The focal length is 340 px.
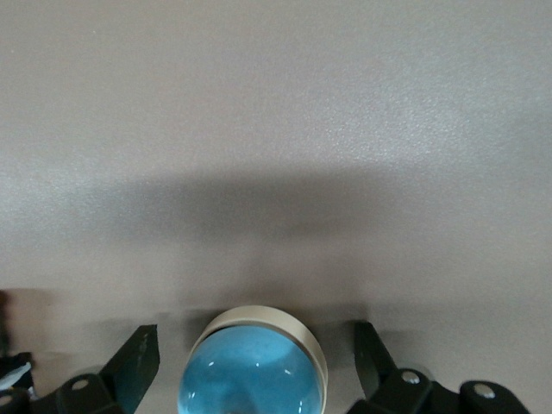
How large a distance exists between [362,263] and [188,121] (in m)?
0.097

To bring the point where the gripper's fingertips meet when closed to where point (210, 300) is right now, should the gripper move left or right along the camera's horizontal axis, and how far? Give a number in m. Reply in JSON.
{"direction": "left", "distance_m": 0.020}

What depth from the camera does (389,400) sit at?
0.302 feet

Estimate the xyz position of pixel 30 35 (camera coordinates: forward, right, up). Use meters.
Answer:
(0.151, -0.113, 0.079)

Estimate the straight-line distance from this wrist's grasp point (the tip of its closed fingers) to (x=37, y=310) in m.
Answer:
0.112

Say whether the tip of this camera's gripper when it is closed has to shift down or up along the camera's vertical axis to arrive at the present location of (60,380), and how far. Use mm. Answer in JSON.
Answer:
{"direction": "down", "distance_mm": 30}

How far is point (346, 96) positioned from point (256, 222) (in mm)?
65

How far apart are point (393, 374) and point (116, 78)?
161mm

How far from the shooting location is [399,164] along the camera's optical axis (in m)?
0.135

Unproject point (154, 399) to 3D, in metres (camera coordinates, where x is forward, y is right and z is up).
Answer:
(0.165, -0.061, -0.095)

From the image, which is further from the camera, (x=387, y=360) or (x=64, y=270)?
(x=64, y=270)

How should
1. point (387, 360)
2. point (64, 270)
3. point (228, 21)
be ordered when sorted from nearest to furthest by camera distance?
point (387, 360)
point (228, 21)
point (64, 270)

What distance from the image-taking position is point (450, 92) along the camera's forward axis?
5.08 inches

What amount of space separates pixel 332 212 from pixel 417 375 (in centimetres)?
6.7

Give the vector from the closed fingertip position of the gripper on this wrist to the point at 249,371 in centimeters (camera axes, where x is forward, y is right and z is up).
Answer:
(-4.0, 0.0, -0.1)

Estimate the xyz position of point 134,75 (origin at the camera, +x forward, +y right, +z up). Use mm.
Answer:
(147, -63, 59)

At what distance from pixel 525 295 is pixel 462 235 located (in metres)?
0.035

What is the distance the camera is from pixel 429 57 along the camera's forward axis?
5.07 inches

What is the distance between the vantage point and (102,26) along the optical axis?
0.146 m

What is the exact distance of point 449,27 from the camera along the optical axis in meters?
0.126

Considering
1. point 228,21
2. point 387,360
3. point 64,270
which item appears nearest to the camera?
point 387,360

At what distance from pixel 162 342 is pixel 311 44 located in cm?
15.1

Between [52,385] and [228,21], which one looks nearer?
[228,21]

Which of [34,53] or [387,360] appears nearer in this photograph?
[387,360]

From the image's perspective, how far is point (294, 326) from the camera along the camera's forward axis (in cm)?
14.6

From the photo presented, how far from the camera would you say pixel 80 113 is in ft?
0.500

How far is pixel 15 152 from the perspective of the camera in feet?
0.524
